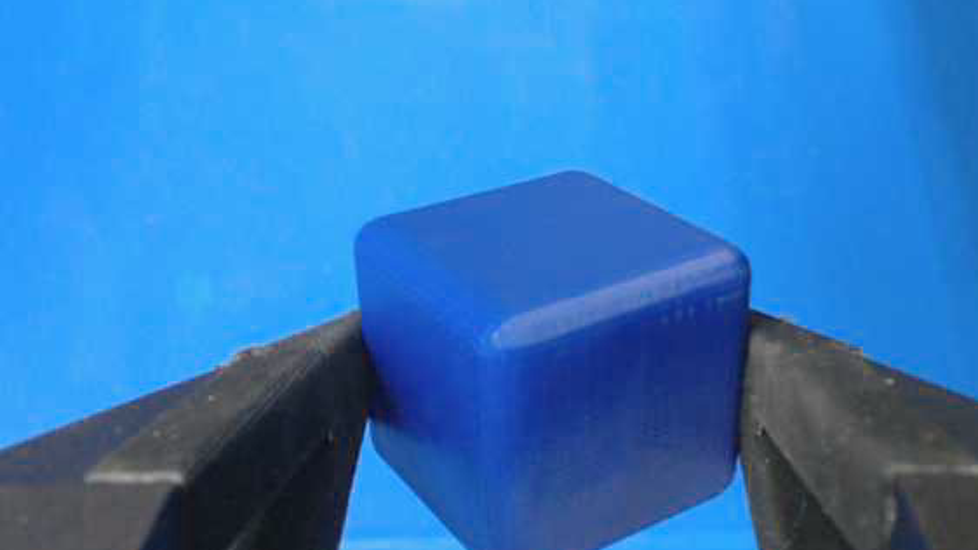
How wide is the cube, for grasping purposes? ~50 mm.
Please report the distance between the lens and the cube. ~119 mm.
